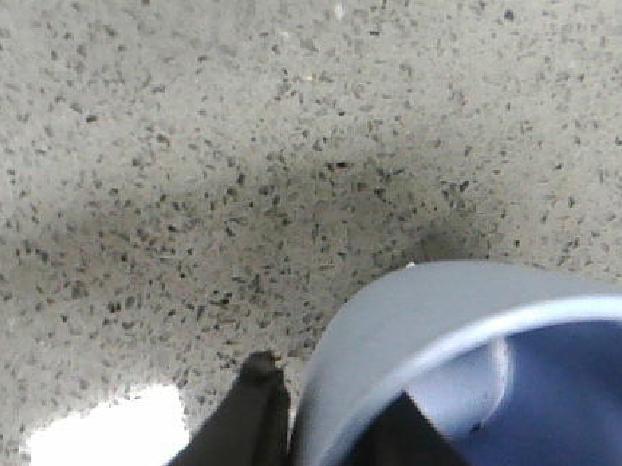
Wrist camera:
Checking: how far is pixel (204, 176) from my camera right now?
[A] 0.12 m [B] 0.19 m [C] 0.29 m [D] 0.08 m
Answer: B
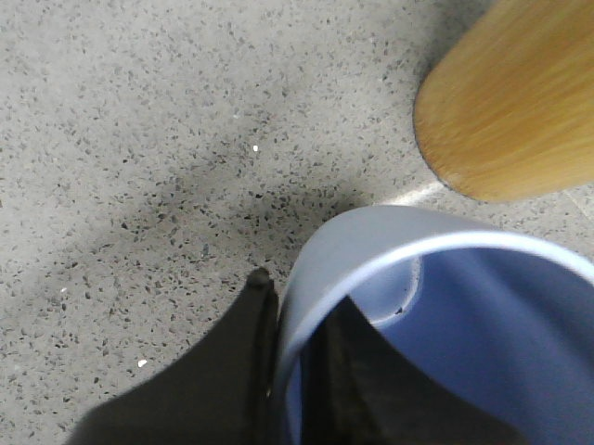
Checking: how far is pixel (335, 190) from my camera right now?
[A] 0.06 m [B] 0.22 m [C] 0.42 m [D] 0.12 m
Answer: B
